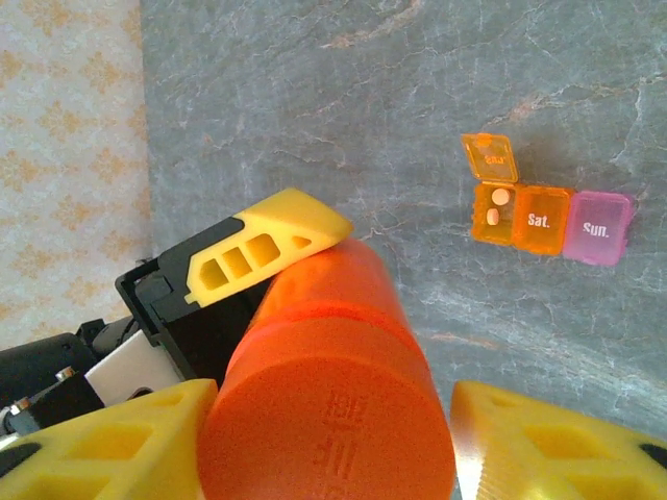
Question: What is the depth value of the small pill box at pixel x=547, y=214?
Answer: Roughly 240 mm

Question: How much more distant from the viewpoint is the spot at pixel x=381, y=325 than the orange-red cap at pixel x=328, y=433?
Answer: Roughly 20 mm

Question: I want to know how far the spot at pixel x=537, y=117 is from the camera.
Answer: Roughly 253 mm

Question: Say which is nearer to the lens: the spot at pixel x=44, y=425 or the spot at pixel x=539, y=405.
Answer: The spot at pixel x=539, y=405

Question: For this image, is the camera closer to the spot at pixel x=40, y=322 or not, when compared with the spot at pixel x=577, y=93? Reply YES or NO.
Answer: NO

Question: Is the spot at pixel x=642, y=374 at less than 400 mm from the camera? Reply YES or NO.
Answer: YES

